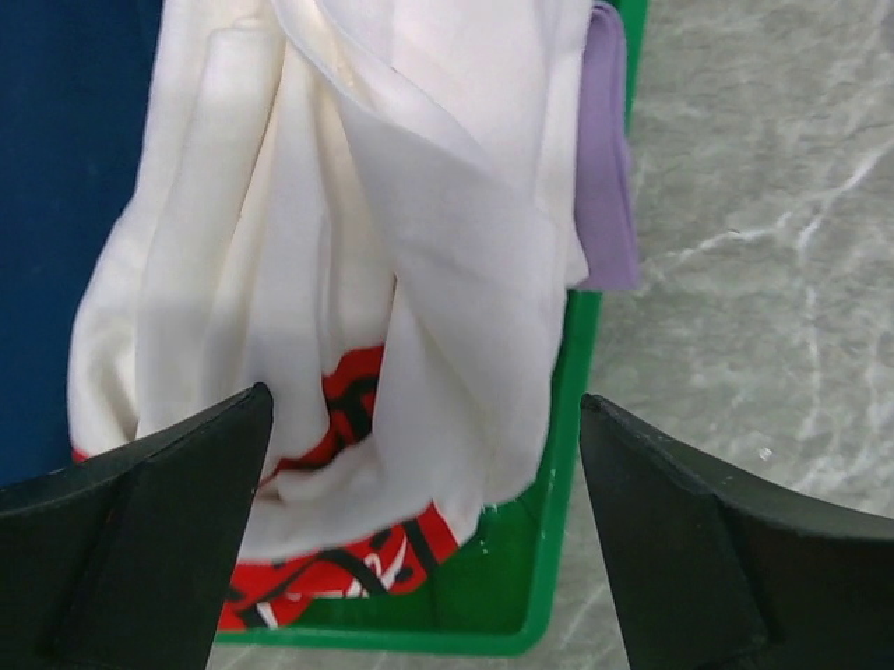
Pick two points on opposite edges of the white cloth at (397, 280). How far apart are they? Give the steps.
Actual size ≈ 15.8 cm
Edge pixels: (94, 275), (576, 283)
Size in the image = √((576 - 94)² + (283 - 275)²) = 482 px
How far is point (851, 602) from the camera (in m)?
0.05
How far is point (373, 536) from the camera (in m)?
0.23
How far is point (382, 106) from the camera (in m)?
0.13
